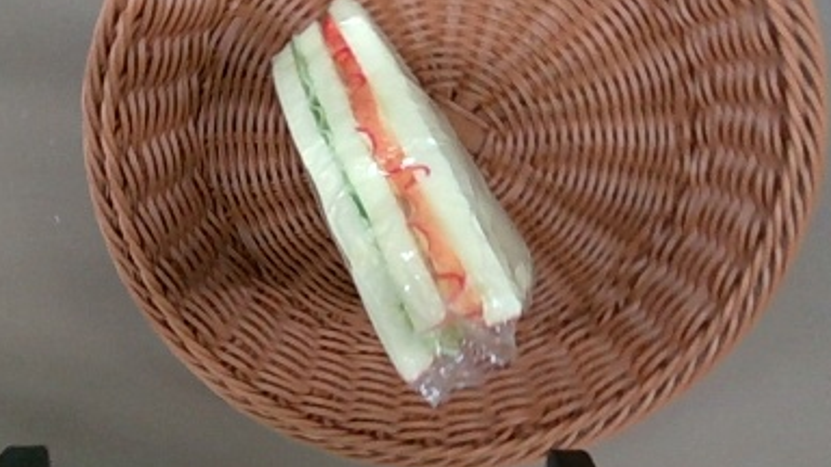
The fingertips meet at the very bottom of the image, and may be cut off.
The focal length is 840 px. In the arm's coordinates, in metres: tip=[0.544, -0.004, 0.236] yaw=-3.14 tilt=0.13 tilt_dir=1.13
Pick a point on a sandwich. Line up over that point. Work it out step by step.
Sandwich: pixel (394, 182)
Where the gripper would land: (353, 225)
Offset right in the image ≈ 0.015 m
Offset up in the image ≈ 0.015 m
Image right, in the arm's axes = (cos(yaw), sin(yaw)) = (cos(-3.14), sin(-3.14)) = (-1.000, -0.002)
Image up, in the arm's axes = (-sin(yaw), cos(yaw)) = (0.002, -1.000)
Move = offset right * image right + offset up * image up = 0.015 * (-1.000, -0.002) + 0.015 * (0.002, -1.000) = (-0.015, -0.015) m
New position = tip + move = (0.544, -0.004) + (-0.015, -0.015) = (0.529, -0.019) m
Distance to move = sqrt((-0.015)^2 + (-0.015)^2) = 0.021 m
Lined up before the move (within 0.02 m)? 0.021 >= 0.02, so no
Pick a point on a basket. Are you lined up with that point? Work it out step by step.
Basket: pixel (663, 52)
Where the gripper would land: (353, 225)
Offset right in the image ≈ 0.128 m
Offset up in the image ≈ 0.053 m
Image right, in the arm's axes = (cos(yaw), sin(yaw)) = (cos(-3.14), sin(-3.14)) = (-1.000, -0.002)
Image up, in the arm's axes = (-sin(yaw), cos(yaw)) = (0.002, -1.000)
Move = offset right * image right + offset up * image up = 0.128 * (-1.000, -0.002) + 0.053 * (0.002, -1.000) = (-0.128, -0.053) m
New position = tip + move = (0.544, -0.004) + (-0.128, -0.053) = (0.416, -0.057) m
Distance to move = sqrt((-0.128)^2 + (-0.053)^2) = 0.139 m
Lined up (within 0.02 m)? 0.139 >= 0.02, so no
